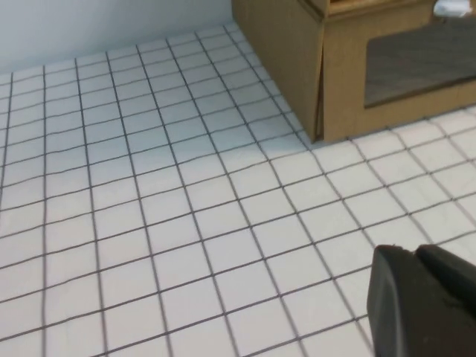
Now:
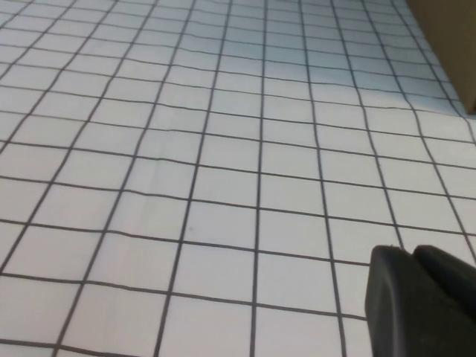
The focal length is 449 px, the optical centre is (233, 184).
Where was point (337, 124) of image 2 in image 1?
[211, 204]
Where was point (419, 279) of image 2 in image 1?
on the gripper
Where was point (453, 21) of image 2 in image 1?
[277, 53]
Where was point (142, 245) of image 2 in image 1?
out of view
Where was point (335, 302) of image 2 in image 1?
out of view
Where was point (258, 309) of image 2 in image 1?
out of view
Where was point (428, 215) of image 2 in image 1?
[303, 272]
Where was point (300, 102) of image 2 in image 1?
[174, 192]
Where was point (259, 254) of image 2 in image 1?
out of view
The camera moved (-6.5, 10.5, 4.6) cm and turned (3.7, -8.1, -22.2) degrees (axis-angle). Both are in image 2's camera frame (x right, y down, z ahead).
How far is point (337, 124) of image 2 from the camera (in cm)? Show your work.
In image 1: (211, 204)
Lens distortion: small
With the camera's turn undone = (211, 204) rotated by (-3.7, 8.1, 22.2) degrees = (262, 235)
Shift in y = 235 - 124 = 111 px
Pixels from centre = 235 - 184 = 51 px
Depth = (focal length * move down - pixels from centre * move ahead) / shift = (449 * 10.5 - 51 * 4.6) / 111 = (4714.5 - 234.6) / 111 = 4479.9 / 111 = 40.4 cm
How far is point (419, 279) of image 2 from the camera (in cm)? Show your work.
In image 1: it moves with the camera, so can't triangulate
Depth by eye ~ 9.6 cm
